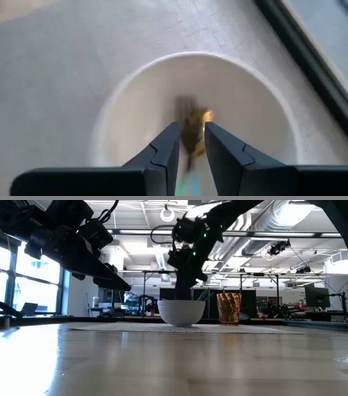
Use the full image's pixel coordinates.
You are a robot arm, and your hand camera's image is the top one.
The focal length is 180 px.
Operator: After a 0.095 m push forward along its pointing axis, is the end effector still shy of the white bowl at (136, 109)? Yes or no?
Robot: No
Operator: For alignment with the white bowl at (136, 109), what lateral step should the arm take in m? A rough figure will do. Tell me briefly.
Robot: It comes to 0.04 m to the left.
